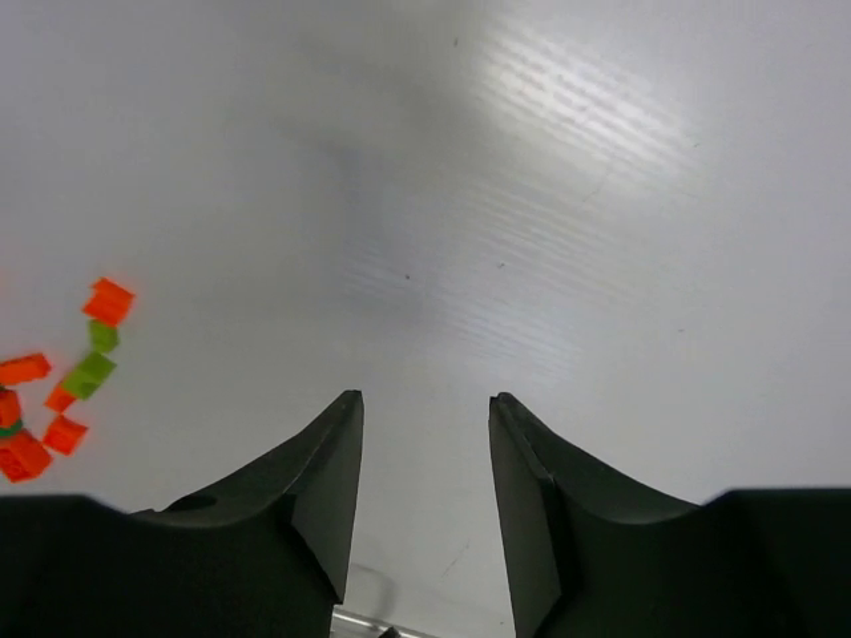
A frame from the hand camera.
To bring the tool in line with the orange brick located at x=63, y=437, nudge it left.
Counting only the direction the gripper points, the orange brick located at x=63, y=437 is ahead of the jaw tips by 0.053 m.
